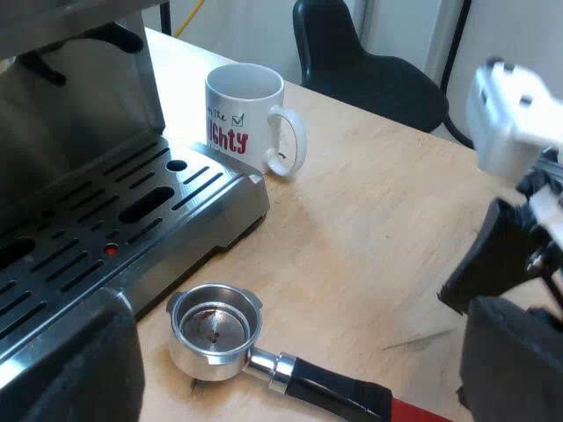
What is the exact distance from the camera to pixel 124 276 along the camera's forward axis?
38.6 centimetres

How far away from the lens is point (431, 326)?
0.445 metres

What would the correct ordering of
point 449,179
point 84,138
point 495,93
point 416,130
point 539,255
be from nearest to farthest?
point 495,93 → point 539,255 → point 84,138 → point 449,179 → point 416,130

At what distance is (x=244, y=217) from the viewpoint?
0.483 m

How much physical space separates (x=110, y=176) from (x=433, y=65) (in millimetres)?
1109

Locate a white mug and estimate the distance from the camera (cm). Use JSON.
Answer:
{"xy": [244, 119], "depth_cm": 52.6}

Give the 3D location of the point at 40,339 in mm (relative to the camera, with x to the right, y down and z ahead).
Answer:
(-156, 73, 339)

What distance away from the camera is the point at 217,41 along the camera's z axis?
1603mm

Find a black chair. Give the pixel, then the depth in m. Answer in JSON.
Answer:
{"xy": [369, 61], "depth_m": 1.238}

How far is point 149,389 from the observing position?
14.92 inches

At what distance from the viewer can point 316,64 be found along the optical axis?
1135 mm

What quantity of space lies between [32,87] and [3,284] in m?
0.145

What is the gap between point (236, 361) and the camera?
1.107ft

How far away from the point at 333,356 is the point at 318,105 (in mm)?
399

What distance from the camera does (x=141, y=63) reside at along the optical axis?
47.9 cm

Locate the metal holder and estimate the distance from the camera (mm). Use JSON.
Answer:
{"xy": [215, 330], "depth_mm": 367}

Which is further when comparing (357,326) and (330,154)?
(330,154)

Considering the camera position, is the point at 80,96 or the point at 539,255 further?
the point at 80,96

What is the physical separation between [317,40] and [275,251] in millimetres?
759

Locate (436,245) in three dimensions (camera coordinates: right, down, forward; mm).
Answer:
(144, 21, 521)
